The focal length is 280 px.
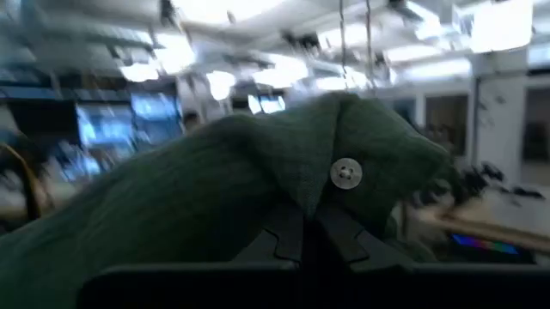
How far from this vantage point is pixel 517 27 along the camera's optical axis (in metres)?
3.184

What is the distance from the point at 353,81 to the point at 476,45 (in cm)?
155.7

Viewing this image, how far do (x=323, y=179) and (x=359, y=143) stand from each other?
22 mm

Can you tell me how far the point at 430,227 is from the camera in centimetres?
158.5

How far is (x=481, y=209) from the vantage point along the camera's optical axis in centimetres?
165.2

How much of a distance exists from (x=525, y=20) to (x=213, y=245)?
4.447m

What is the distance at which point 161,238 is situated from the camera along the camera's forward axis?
0.103 m

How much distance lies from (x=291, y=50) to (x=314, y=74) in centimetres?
52.5

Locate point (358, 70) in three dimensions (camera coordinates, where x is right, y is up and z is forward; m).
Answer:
(1.234, 1.286, 4.208)

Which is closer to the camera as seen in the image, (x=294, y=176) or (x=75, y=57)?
(x=294, y=176)

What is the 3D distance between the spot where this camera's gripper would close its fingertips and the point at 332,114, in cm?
3.7

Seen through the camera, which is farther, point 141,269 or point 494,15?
point 494,15

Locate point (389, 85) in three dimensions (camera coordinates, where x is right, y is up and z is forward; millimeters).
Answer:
(1670, 1046, 4127)

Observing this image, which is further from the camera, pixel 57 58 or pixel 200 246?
pixel 57 58

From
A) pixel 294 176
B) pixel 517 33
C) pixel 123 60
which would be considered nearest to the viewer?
pixel 294 176

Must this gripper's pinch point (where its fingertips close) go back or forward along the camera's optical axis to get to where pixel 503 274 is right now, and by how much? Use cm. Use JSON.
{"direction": "back", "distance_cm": 7.4}

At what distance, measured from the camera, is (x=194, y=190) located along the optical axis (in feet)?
0.348

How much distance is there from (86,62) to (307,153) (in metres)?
4.866

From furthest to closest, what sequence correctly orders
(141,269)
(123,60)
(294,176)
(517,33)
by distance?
(123,60)
(517,33)
(294,176)
(141,269)

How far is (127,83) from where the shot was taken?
4.163m

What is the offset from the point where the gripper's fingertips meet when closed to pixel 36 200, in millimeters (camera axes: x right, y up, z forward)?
(-884, -143, 894)

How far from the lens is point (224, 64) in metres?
4.581

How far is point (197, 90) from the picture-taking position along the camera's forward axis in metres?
4.571

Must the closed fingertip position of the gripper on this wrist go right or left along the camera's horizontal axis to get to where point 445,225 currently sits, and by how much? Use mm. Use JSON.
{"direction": "right", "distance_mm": 926}

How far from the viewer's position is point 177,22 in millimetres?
3648

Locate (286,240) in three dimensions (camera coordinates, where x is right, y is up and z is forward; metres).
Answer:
(0.002, -0.020, 0.067)

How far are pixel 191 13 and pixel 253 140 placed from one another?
3.998 m
